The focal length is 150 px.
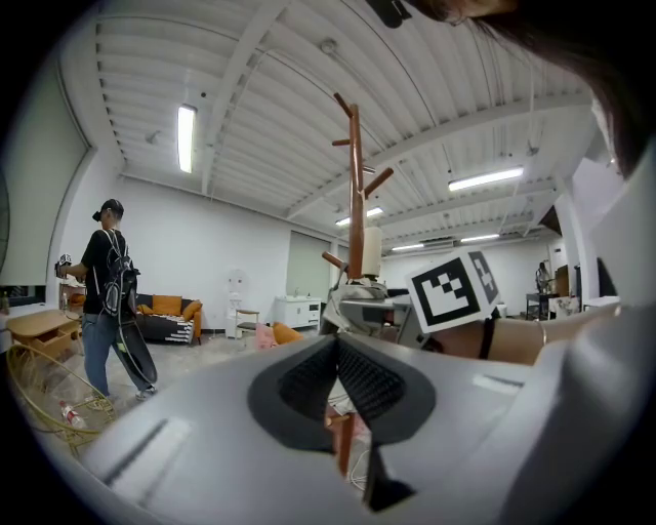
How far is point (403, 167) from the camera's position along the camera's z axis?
2.02m

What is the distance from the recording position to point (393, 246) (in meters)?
4.80

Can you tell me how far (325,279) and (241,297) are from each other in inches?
94.49

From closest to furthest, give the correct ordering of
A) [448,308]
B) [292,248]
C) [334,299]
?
[448,308]
[334,299]
[292,248]

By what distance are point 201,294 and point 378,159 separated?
3.73 metres

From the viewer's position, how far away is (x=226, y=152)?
5.618ft

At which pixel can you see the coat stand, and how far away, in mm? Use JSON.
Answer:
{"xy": [356, 185], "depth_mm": 341}

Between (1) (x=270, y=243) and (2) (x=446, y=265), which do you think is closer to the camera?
(2) (x=446, y=265)

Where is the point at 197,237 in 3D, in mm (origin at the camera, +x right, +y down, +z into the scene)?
(-2553, -431, 2385)

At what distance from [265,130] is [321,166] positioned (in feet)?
3.10

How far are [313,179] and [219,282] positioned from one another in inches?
102.98

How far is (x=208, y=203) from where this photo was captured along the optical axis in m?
2.54

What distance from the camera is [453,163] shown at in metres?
1.71

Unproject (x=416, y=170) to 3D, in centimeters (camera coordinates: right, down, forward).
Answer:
(132.9, -139.3, 203.0)

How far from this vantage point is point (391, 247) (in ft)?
15.87

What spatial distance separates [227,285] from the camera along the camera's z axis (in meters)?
2.71

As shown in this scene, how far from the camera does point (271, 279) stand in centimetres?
334.2

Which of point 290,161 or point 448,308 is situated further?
point 290,161
